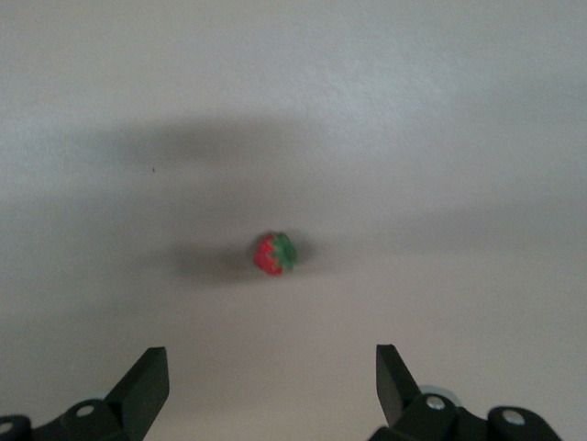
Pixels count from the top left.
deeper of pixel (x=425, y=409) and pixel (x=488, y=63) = pixel (x=488, y=63)
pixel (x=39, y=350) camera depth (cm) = 30.5
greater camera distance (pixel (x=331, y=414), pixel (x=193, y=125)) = pixel (x=331, y=414)
